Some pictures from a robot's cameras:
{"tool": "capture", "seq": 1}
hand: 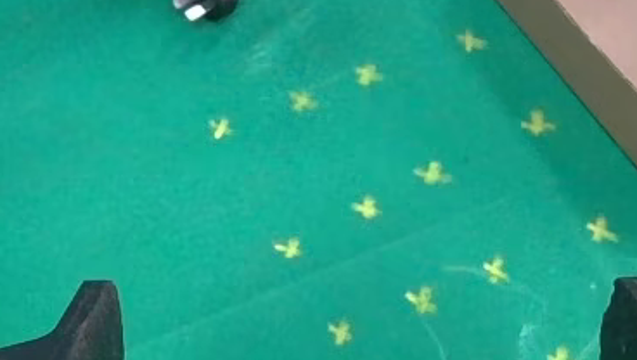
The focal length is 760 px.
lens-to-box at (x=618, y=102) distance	0.424 meters.
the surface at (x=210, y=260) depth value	0.409 meters.
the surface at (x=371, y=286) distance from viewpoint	0.399 meters.
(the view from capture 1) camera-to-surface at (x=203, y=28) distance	0.498 meters.
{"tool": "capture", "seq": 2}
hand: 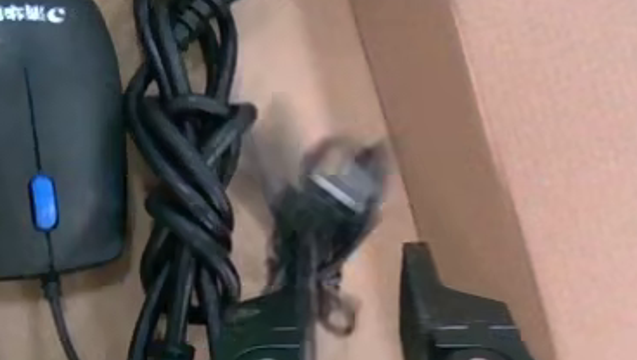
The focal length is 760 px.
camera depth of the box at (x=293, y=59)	0.313 meters.
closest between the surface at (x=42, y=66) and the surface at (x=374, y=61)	The surface at (x=42, y=66).
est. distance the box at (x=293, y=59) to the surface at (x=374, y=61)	0.035 meters.
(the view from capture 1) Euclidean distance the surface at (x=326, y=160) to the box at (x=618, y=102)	0.166 meters.
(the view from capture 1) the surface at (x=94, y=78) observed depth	0.480 meters.
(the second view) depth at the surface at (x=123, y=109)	0.260 meters.
